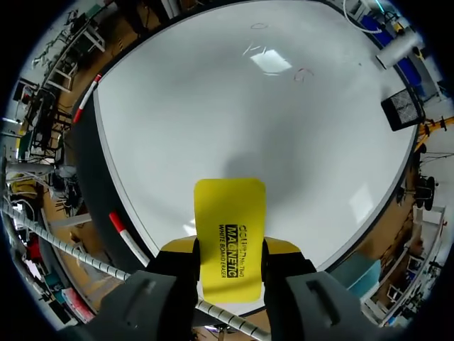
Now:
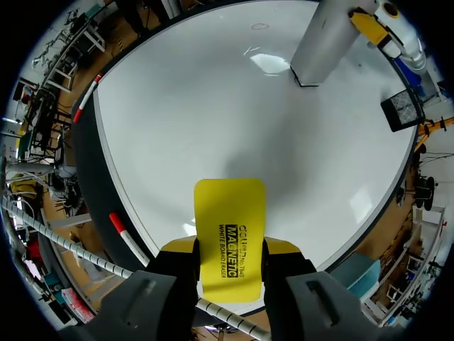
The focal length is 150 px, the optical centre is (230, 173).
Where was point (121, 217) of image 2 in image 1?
[121, 217]
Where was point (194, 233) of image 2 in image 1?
[194, 233]
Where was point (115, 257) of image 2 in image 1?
[115, 257]
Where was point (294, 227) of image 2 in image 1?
[294, 227]
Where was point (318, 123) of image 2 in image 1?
[318, 123]
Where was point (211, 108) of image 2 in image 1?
[211, 108]
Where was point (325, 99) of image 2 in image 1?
[325, 98]
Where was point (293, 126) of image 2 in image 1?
[293, 125]
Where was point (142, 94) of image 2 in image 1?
[142, 94]
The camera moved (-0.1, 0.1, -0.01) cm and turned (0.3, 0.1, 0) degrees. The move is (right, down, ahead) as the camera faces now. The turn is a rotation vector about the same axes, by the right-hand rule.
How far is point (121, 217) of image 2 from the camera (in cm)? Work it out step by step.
Match in image 1: (121, 217)
Lens distortion: too large to triangulate
Depth ~ 19.4 cm
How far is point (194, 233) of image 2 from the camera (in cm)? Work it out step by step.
Match in image 1: (194, 233)
Lens distortion: small
With the camera's turn undone = (194, 233) rotated by (-0.3, -0.1, 0) degrees = (194, 234)
Disparity in y = 234 - 233 = 1 px, too small to triangulate
Depth ~ 18.2 cm
